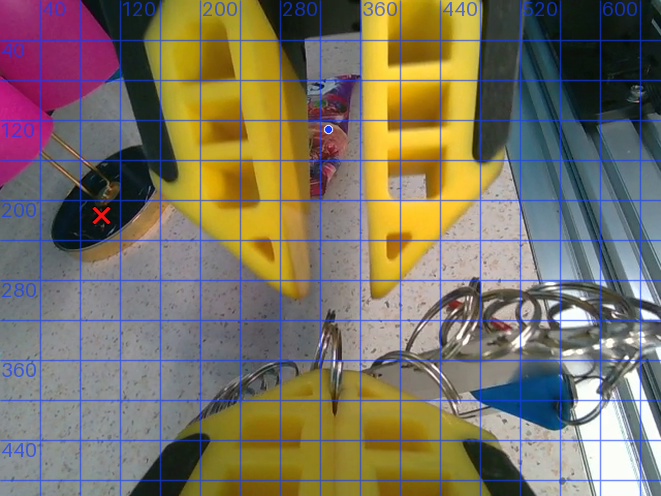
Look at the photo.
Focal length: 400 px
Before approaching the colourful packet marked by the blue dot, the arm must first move 9 mm left and 2 mm up.
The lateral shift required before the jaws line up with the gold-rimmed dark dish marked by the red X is 256 mm left.
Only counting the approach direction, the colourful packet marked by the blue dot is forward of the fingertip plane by 307 mm.
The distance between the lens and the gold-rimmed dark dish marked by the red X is 433 mm.
